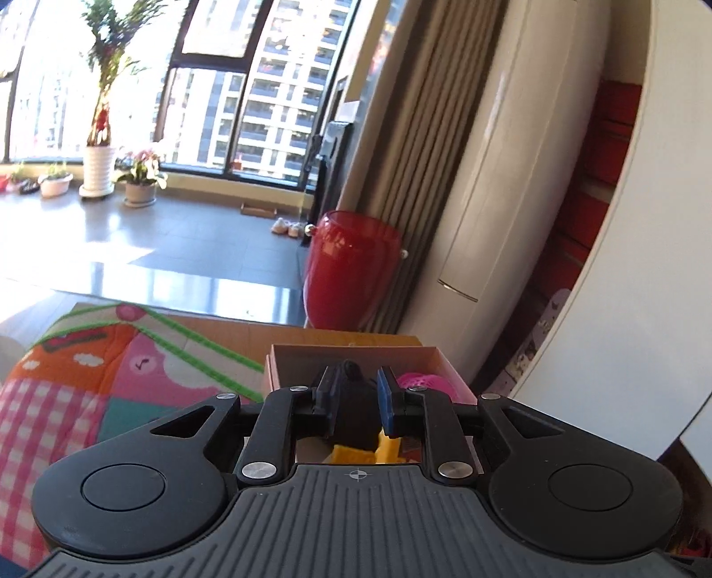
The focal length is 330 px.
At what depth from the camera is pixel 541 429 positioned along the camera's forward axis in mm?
74

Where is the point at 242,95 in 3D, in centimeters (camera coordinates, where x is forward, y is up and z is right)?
(217.2, 156.2, -93.3)

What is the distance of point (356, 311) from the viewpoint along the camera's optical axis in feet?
3.233

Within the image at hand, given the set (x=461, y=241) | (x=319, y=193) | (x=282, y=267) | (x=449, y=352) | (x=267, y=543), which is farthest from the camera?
(x=282, y=267)

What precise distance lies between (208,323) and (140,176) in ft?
7.437

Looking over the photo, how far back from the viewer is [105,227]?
1.609 metres

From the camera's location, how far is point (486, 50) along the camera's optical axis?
0.795m

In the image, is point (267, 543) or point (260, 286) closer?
point (267, 543)

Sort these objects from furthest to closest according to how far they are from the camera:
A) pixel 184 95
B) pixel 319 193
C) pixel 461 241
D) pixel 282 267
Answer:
pixel 184 95
pixel 282 267
pixel 319 193
pixel 461 241

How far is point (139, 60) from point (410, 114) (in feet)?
7.943

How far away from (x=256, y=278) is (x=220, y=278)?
190mm

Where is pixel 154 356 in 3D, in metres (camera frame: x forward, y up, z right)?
(0.308, -0.069, -0.224)

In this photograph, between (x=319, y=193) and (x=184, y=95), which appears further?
(x=184, y=95)

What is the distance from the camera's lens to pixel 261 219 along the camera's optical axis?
2.325 meters

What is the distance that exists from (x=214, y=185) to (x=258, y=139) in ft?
1.681

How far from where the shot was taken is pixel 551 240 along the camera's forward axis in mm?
1030

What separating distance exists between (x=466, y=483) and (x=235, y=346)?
0.363 m

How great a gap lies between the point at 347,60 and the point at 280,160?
3.291 feet

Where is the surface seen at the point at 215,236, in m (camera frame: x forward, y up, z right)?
(1.914, 0.357, -0.905)

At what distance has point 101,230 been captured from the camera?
5.129 ft

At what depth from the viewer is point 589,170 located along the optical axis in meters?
0.875

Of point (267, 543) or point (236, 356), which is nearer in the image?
point (267, 543)

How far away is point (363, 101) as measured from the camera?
1.036 meters
